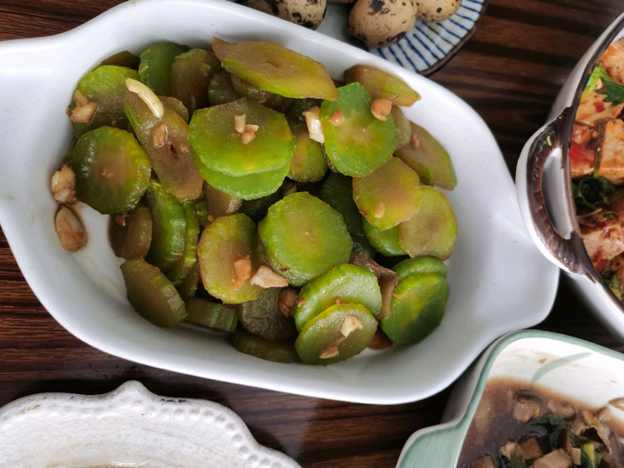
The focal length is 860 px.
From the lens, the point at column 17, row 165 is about 35.6 centimetres away.
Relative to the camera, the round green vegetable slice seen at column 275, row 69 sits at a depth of 35.7 centimetres.
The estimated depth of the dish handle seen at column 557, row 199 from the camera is 39.3 centimetres.
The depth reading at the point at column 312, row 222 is 37.5 centimetres.
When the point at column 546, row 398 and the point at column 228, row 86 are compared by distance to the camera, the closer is the point at column 228, row 86.
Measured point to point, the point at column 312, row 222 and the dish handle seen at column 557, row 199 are 11.4 centimetres apart.
